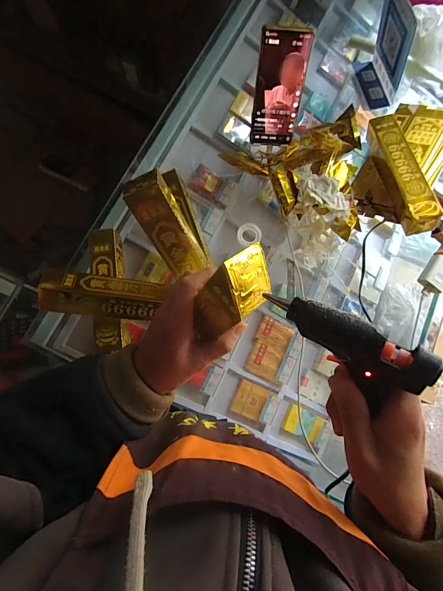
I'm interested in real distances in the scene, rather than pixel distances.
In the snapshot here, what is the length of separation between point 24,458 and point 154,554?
0.155 m

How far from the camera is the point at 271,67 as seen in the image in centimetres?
44.3

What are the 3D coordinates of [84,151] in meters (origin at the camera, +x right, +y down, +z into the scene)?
(-0.602, -0.632, 1.317)

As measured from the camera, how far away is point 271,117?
489 mm

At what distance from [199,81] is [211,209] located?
269 mm

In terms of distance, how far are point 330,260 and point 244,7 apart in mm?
577

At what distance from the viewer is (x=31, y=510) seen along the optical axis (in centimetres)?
21.4

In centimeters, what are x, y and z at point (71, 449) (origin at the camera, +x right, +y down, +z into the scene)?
(-13.1, 13.4, 26.2)

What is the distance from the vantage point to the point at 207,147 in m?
0.598

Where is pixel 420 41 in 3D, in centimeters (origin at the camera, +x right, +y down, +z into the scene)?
(37.4, -47.8, 56.4)

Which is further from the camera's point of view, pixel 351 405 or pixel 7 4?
pixel 7 4

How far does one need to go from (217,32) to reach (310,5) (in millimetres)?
236

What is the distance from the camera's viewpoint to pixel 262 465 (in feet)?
0.807

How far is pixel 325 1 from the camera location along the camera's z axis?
68.6cm

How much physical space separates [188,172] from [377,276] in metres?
0.499

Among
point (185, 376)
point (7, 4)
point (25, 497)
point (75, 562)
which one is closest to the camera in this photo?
point (75, 562)

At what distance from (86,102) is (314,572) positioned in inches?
60.27

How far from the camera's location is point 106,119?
3.949ft

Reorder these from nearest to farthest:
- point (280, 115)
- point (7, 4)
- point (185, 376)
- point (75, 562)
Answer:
point (75, 562) → point (185, 376) → point (280, 115) → point (7, 4)

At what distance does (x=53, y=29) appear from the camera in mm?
1076

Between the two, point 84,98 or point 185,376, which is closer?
point 185,376

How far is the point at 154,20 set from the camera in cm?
79.9

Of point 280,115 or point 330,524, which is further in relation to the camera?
point 280,115
